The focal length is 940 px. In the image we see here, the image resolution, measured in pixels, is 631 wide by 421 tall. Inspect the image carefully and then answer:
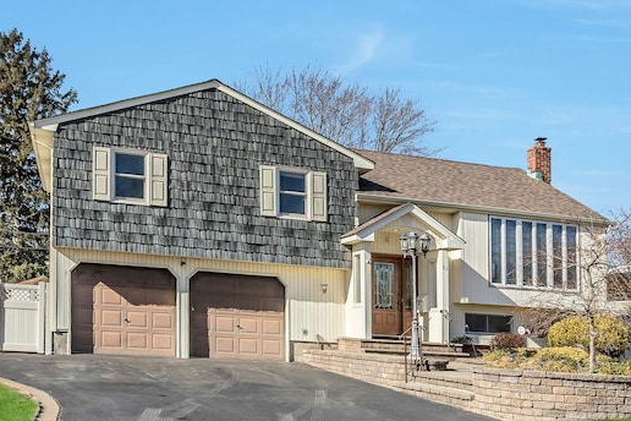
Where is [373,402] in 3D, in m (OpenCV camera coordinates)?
(1.05, 3.45, 16.87)

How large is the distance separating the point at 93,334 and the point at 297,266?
5.39 metres

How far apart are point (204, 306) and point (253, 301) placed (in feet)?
4.28

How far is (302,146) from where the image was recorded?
24618mm

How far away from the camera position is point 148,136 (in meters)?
22.9

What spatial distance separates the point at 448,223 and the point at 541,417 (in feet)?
36.3

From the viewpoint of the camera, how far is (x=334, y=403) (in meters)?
16.5

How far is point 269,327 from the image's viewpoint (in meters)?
23.9

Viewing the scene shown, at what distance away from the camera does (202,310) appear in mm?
23280

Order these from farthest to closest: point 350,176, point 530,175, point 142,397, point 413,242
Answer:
point 530,175 → point 350,176 → point 413,242 → point 142,397

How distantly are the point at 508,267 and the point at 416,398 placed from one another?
947 cm

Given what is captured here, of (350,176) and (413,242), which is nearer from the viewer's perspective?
(413,242)

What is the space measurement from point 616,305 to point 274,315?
29.0ft

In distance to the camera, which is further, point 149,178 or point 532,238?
point 532,238

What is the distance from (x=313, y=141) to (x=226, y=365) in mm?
6703

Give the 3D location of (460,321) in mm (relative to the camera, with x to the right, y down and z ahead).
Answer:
(3940, 3010, 25549)

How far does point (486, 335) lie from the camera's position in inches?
1009

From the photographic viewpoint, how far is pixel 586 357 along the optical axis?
67.3ft

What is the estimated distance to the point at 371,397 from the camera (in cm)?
1748

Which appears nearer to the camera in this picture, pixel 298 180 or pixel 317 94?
pixel 298 180

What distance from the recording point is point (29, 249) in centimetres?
4125

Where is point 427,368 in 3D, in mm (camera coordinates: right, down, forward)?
(2302, 3258, 19292)

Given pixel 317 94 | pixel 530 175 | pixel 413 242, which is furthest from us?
pixel 317 94
